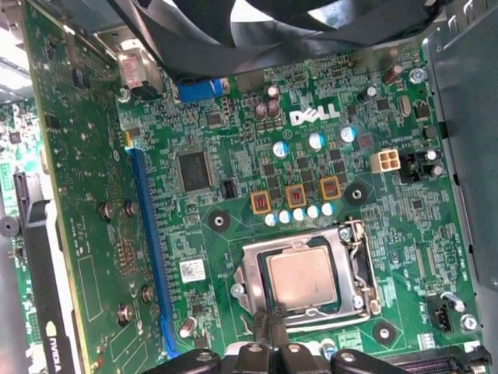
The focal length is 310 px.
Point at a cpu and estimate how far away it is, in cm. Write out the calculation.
Position in the image: (303, 279)
Edge pixels: (270, 284), (332, 271)
Size in pixels = sqrt((332 - 270)^2 + (284 - 271)^2) = 63 px
True size: about 3.3 cm
Distance from the camera = focal length * true size / size in pixels = 310 * 3.3 / 63 = 16.2 cm
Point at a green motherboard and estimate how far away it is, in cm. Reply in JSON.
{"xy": [327, 149], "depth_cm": 16.5}
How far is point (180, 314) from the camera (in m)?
0.168
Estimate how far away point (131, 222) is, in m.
0.145
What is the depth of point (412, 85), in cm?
16.4
